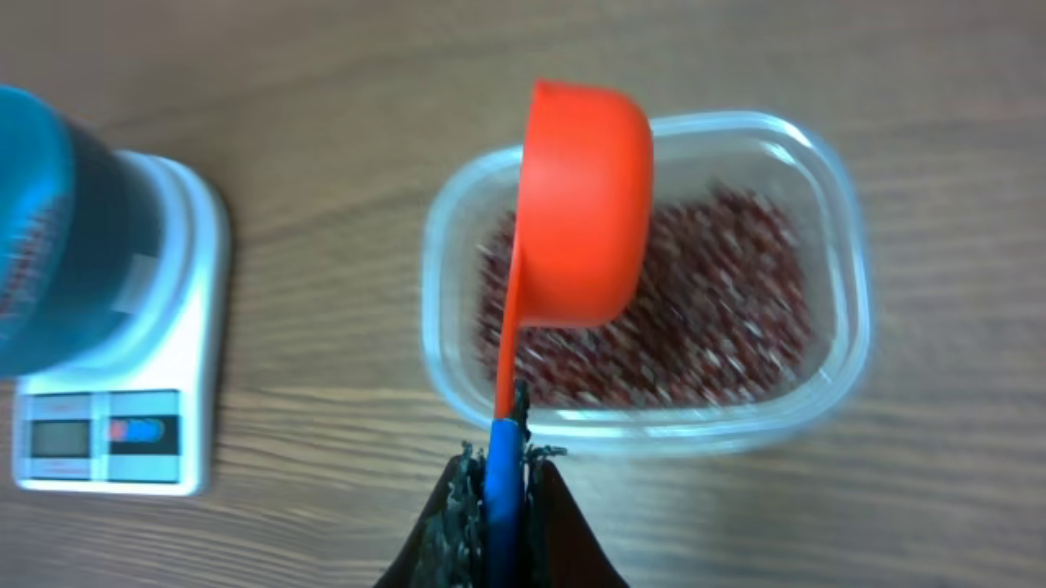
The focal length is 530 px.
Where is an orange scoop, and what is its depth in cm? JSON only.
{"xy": [585, 173], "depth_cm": 10.7}
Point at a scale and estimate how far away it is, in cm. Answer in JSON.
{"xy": [115, 409], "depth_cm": 33.0}
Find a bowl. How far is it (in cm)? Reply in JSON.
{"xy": [801, 173], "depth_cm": 18.8}
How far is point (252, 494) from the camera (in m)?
0.309
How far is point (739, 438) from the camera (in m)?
0.174
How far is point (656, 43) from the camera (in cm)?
28.7
